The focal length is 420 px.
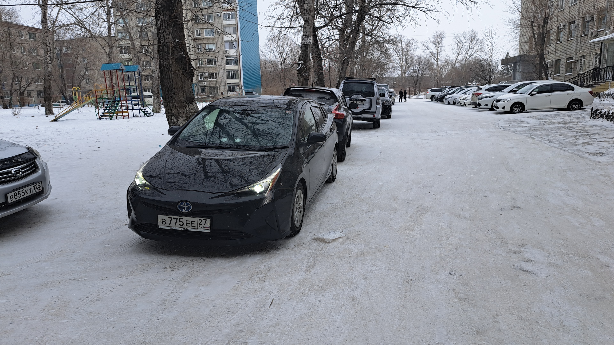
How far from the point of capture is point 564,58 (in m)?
40.7

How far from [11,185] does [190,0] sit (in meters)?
12.1

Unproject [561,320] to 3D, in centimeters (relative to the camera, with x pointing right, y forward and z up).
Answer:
(179, 296, -104)

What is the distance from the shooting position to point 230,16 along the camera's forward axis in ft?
243

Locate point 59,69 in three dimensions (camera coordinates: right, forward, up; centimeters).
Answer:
(-3745, 6381, 1569)

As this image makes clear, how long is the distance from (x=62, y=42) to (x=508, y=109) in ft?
182

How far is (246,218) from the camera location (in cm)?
394

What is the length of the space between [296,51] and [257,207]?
37.1 m

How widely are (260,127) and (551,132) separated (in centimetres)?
1057

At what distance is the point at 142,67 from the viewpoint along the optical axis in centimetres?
4072

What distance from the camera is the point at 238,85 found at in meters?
77.0

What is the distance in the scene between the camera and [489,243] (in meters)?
4.44

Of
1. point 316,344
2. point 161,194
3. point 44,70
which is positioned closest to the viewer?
point 316,344

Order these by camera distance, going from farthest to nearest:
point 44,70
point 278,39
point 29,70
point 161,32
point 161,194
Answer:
point 29,70
point 44,70
point 278,39
point 161,32
point 161,194

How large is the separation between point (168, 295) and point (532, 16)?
1616 inches

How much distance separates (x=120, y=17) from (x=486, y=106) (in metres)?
22.7

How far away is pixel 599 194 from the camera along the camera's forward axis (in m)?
6.17

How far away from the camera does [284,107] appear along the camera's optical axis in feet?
18.5

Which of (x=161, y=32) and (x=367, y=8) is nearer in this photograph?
(x=161, y=32)

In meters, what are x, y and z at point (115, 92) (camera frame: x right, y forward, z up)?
(-11.84, 26.02, 4.97)

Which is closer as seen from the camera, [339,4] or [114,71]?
[339,4]

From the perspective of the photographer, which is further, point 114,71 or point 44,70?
point 114,71

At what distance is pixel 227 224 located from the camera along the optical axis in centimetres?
392
